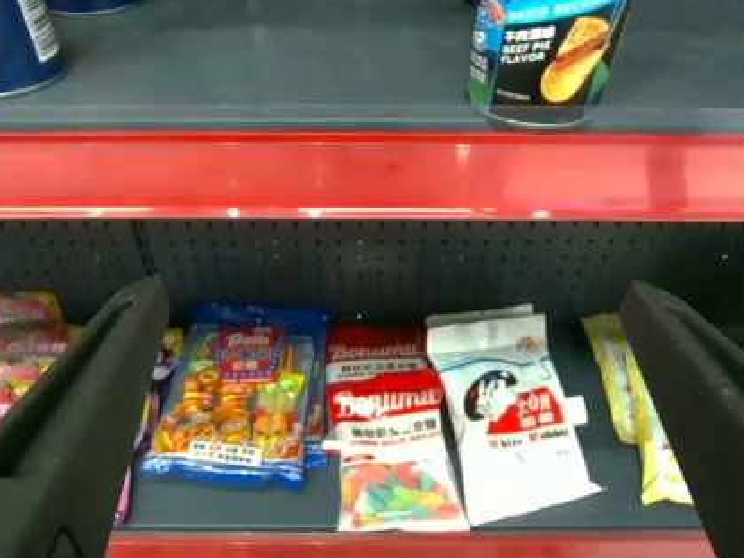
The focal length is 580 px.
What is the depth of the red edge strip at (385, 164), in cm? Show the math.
True size ≈ 3.8 cm
Opposite edges: (385, 134), (385, 218)
Size in pixels = 218 - 134 = 84 px
Depth = focal length · true size / size in pixels = 580 · 3.8 / 84 = 26.2 cm
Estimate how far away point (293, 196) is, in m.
0.275
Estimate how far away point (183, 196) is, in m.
0.276
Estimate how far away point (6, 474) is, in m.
0.076
